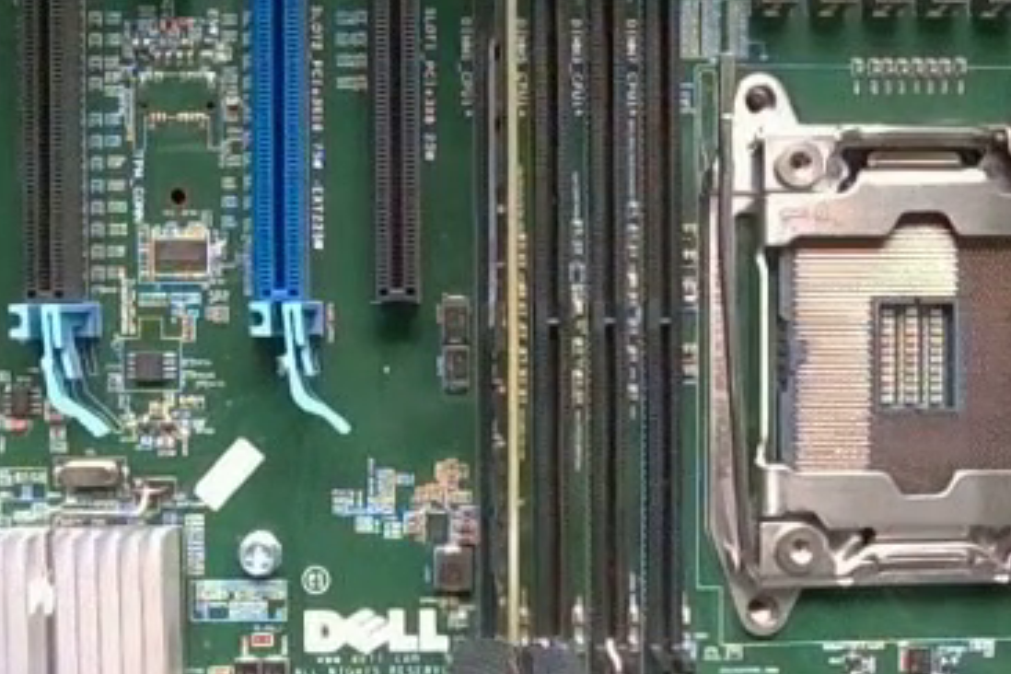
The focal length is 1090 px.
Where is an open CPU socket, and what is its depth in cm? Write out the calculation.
Location: (912, 354)
Opposite edges: (907, 128), (916, 583)
Apparent size = √((916 − 907)² + (583 − 128)²) = 455 px
Real size ≈ 8.3 cm
Depth = focal length × real size ÷ apparent size = 1090 × 8.3 ÷ 455 = 19.9 cm
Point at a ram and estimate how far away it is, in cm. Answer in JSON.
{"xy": [512, 216], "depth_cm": 19.0}
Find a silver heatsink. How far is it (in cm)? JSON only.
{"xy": [51, 647], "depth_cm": 19.0}
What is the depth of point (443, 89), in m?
0.20
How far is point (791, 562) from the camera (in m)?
0.20
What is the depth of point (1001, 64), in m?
0.20
